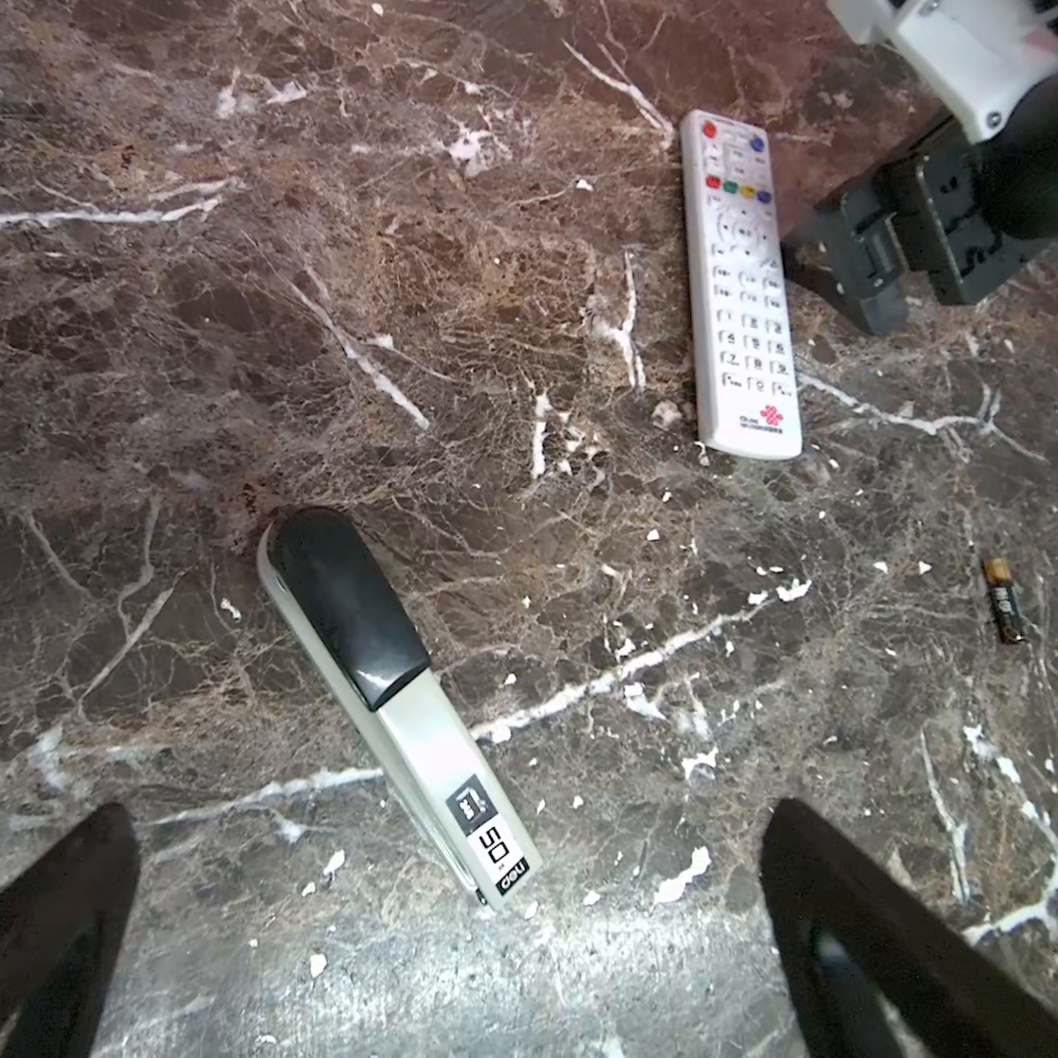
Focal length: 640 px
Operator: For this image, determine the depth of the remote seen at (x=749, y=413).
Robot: Around 31.1 cm.
